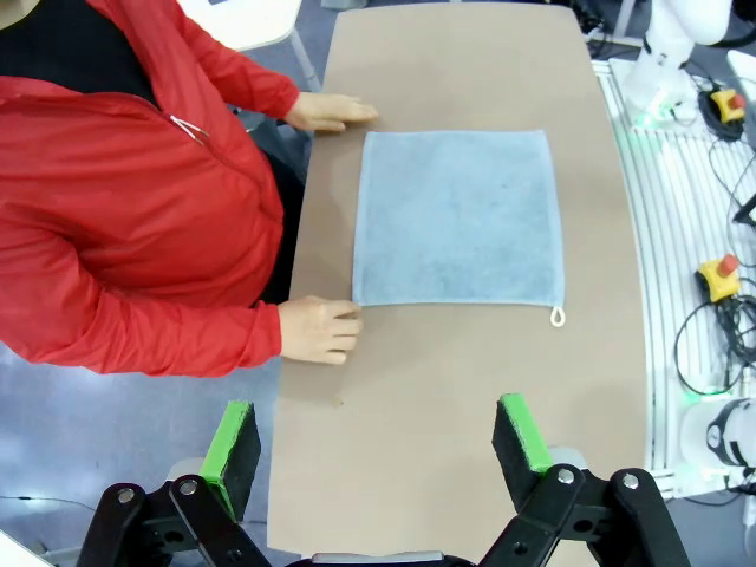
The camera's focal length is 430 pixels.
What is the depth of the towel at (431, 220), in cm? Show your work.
Real size ~ 35.8 cm
Edge pixels: (356, 220), (560, 220)
Size in the image = 560 - 356 = 204 px
Depth = focal length * real size / size in the image = 430 * 35.8 / 204 = 75.5 cm
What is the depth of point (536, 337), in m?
0.64
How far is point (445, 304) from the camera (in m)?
0.68
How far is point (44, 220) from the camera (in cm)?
35.1
